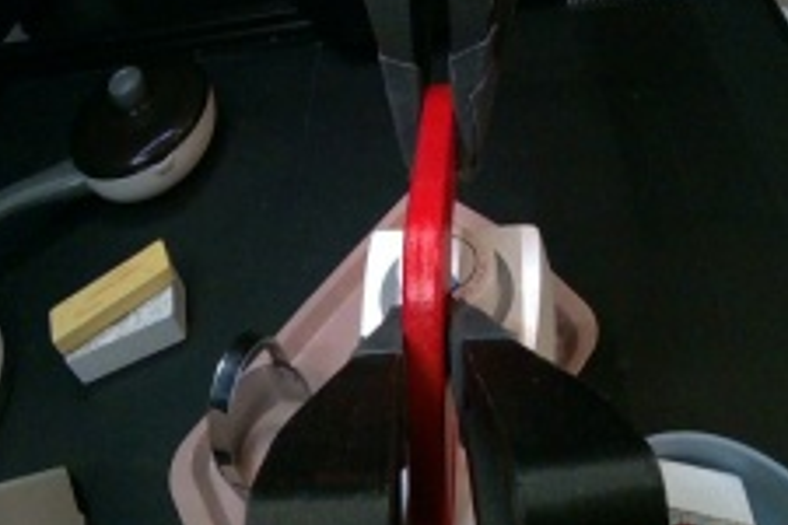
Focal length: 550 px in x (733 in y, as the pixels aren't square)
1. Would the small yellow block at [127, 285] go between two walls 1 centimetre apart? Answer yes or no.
no
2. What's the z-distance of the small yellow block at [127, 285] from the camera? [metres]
about 0.307 metres
